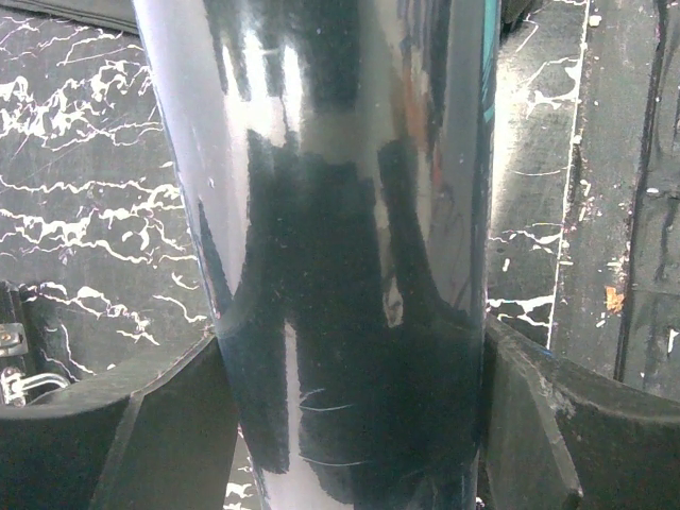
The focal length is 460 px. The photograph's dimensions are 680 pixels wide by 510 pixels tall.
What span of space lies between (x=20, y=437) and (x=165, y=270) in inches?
12.92

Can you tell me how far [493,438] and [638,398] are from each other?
0.169ft

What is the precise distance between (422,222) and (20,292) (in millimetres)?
479

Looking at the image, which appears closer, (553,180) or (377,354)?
(377,354)

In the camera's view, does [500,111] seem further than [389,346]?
Yes

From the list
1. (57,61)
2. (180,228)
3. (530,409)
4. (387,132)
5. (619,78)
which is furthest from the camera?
(57,61)

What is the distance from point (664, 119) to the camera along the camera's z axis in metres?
0.229

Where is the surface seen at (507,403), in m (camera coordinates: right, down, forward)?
(0.039, 0.035, 0.105)

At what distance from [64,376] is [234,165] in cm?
41.6

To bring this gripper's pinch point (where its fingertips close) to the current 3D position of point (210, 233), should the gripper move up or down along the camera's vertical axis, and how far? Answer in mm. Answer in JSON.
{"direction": "up", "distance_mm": 23}

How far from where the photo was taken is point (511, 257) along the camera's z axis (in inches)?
9.95

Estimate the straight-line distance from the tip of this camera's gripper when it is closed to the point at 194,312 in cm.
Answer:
23.0

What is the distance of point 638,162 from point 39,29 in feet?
1.716

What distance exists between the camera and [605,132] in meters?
0.240

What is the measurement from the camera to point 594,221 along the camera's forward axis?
0.791 feet

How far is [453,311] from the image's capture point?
0.087m

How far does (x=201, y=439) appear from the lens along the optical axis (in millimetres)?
106

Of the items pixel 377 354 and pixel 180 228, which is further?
pixel 180 228

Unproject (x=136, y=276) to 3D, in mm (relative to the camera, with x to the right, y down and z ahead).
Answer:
(-162, 18, 377)

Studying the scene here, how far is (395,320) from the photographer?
8.2cm

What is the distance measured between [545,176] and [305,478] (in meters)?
0.212

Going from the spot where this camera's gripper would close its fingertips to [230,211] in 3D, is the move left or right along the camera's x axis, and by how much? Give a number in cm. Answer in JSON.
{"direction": "left", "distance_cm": 2.4}

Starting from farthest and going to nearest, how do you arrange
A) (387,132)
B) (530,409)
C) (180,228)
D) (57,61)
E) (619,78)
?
(57,61), (180,228), (619,78), (530,409), (387,132)

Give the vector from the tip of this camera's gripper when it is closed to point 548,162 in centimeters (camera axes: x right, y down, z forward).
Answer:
(10.9, -7.0, 9.9)

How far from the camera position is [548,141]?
0.248 metres

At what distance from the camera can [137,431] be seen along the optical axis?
7.7 centimetres

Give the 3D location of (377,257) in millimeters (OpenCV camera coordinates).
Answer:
(6, 0, 76)
